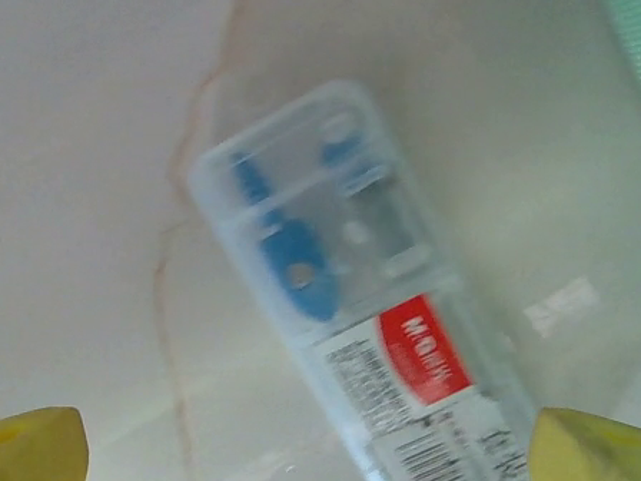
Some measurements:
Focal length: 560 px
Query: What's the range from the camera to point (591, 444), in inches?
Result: 3.1 inches or so.
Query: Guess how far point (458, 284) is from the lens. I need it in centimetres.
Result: Its depth is about 12.3 centimetres.
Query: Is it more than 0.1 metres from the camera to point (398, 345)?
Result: yep
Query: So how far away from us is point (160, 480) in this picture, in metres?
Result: Around 0.149 metres.
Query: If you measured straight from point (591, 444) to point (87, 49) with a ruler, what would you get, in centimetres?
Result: About 12.1 centimetres apart.
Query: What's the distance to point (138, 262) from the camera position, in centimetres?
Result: 13.3 centimetres from the camera.
